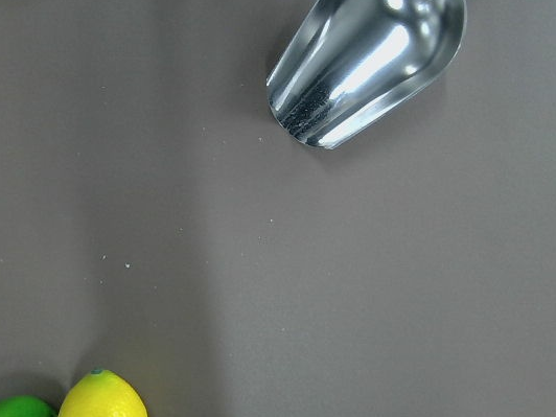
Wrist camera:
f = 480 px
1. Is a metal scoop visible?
yep
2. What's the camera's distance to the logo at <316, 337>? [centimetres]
I can't tell, because I don't see any logo.
